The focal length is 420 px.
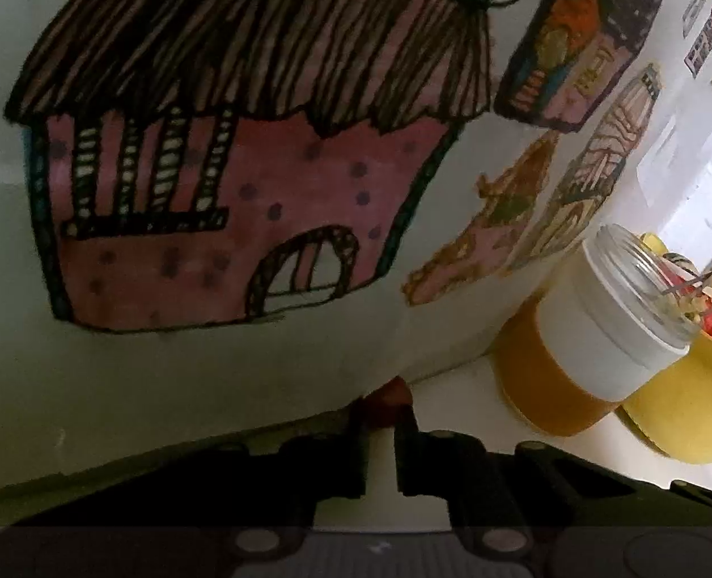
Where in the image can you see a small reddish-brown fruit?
[390, 398]

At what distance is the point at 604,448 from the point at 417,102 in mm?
260

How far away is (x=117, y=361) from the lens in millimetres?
75

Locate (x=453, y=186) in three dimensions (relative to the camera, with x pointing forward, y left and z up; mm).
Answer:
(89, -21, 23)

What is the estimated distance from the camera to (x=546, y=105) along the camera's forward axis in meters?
0.084

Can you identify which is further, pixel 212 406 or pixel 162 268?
pixel 212 406

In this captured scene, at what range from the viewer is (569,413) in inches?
7.93

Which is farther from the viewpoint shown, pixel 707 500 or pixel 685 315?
pixel 685 315

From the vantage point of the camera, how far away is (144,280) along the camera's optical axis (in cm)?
6.9

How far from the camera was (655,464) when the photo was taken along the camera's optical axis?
0.772 feet

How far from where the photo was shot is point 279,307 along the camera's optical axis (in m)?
0.091

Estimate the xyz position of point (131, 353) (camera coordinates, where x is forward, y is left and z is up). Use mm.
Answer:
(77, 46, -12)

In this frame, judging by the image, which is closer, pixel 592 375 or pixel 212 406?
pixel 212 406

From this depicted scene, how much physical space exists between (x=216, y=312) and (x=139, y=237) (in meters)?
0.025

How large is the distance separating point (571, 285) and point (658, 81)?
0.360ft

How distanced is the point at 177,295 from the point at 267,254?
0.063 feet

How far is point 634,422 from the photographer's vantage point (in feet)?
0.865

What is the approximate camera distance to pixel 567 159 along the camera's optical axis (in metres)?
0.114
